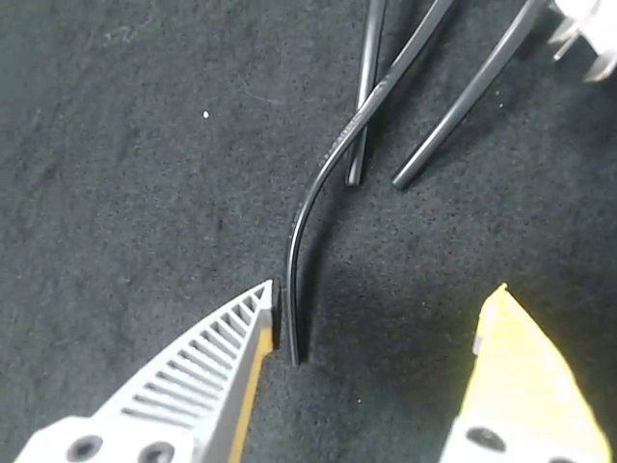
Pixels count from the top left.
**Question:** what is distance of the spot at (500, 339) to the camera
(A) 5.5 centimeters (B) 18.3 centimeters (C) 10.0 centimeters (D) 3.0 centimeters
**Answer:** C

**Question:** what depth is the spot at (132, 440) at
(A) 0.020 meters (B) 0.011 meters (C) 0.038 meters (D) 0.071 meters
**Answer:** D

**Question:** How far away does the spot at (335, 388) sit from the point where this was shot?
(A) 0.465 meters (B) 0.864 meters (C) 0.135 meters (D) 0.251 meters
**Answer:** C

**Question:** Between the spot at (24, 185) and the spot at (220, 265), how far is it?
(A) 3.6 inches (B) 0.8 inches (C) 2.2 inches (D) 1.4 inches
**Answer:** A

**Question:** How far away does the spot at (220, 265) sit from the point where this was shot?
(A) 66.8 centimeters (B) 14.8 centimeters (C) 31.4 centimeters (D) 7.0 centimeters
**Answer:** B

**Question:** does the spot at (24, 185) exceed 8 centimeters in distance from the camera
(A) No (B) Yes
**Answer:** B

